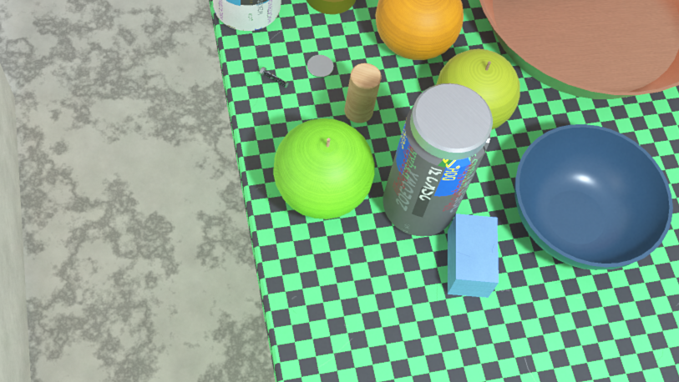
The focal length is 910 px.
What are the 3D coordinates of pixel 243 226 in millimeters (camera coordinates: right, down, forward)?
(-182, 67, 1726)

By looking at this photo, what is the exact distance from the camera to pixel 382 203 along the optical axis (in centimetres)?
78.0

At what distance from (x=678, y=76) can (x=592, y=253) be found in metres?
0.193

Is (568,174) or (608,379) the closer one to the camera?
(608,379)

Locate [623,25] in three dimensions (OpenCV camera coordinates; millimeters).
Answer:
(275, -160, 885)

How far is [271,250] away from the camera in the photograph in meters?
0.751

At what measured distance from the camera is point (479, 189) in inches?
31.28

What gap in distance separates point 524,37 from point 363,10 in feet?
0.507

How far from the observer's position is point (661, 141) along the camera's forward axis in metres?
0.834

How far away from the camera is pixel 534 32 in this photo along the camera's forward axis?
87.1cm

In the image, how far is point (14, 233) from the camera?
5.258 feet

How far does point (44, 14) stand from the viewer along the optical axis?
1899 mm

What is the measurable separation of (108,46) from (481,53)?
1.263 metres

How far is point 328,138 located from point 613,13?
0.358m

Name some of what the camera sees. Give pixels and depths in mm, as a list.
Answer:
- cylinder (362, 92): 768 mm
- block (473, 255): 728 mm
- bowl (592, 197): 796 mm
- jar (437, 158): 651 mm

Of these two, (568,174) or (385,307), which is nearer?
(385,307)

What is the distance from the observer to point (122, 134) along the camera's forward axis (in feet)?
5.871
